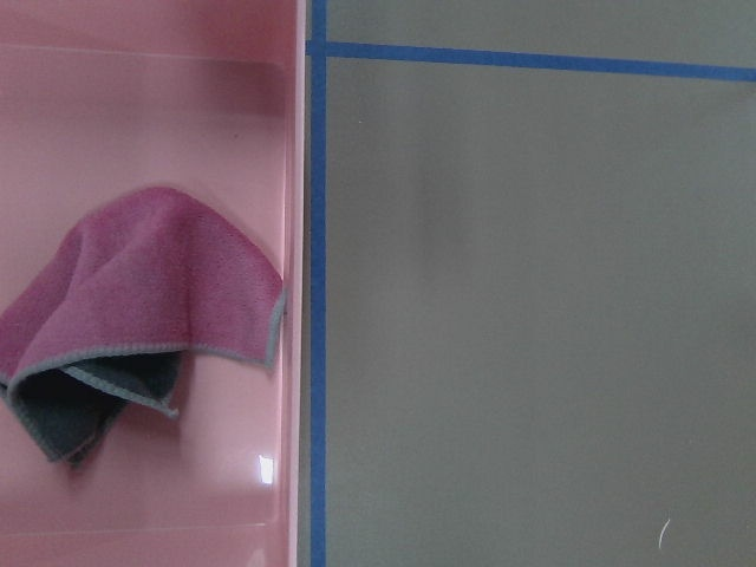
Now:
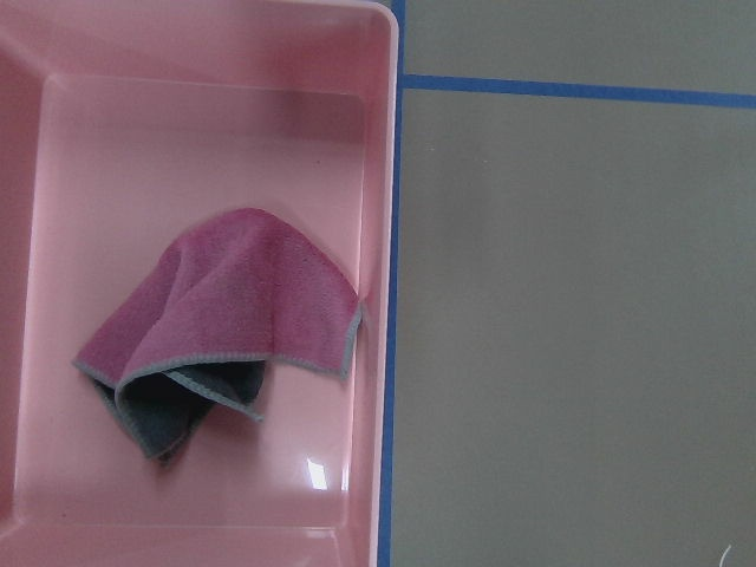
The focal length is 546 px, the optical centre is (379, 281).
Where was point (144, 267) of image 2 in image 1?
[45, 254]
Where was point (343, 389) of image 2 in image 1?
[269, 378]
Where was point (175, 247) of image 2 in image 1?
[77, 231]
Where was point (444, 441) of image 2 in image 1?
[379, 427]
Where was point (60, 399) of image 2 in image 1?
out of view
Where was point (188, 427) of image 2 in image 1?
[100, 425]
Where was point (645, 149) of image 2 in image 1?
[580, 119]
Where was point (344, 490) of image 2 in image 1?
[274, 484]
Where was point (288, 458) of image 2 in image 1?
[213, 454]
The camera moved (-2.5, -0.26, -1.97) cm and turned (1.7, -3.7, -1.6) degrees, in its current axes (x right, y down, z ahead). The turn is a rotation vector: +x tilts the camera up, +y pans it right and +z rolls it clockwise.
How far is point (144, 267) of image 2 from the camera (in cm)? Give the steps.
In image 1: (45, 254)
Lens distortion: small
With the camera's turn undone = (45, 254) rotated by (-1.7, 3.7, 1.6) degrees = (93, 262)
Parallax in x = 93 - 144 = -51 px
Pixels from centre = 93 - 379 = -286 px
Depth = (focal length * move right - pixels from centre * move ahead) / parallax = (546 * (-2.5) - (-286) * (-1.97)) / (-51) = (-1365 - 563.42) / (-51) = -1928.42 / (-51) = 37.8 cm
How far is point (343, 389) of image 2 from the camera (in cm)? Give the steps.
In image 1: (269, 378)
Lens distortion: small
With the camera's turn undone = (269, 378) rotated by (-1.7, 3.7, 1.6) degrees = (302, 391)
Parallax in x = 302 - 343 = -41 px
Pixels from centre = 302 - 379 = -77 px
Depth = (focal length * move right - pixels from centre * move ahead) / parallax = (546 * (-2.5) - (-77) * (-1.97)) / (-41) = (-1365 - 151.69) / (-41) = -1516.69 / (-41) = 37.0 cm
